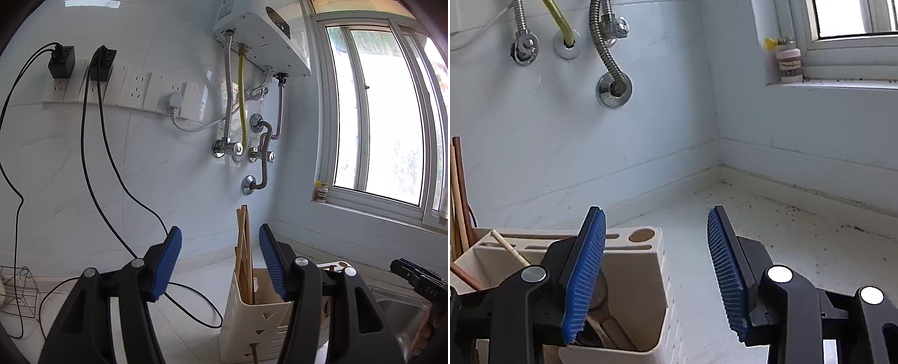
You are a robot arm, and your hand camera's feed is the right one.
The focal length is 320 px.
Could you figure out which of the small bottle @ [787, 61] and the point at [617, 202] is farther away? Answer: The point at [617, 202]
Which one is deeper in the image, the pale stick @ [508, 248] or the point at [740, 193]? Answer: The point at [740, 193]
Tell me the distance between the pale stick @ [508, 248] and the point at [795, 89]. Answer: 46.1 centimeters
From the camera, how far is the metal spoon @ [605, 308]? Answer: 20.3 centimeters
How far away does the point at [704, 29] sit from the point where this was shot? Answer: 60.5 centimeters
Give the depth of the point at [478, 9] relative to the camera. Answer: 38.0 centimeters
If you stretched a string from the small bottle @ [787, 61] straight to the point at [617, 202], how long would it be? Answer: 40.2 centimeters
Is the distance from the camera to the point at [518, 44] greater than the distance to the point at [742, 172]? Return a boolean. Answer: False
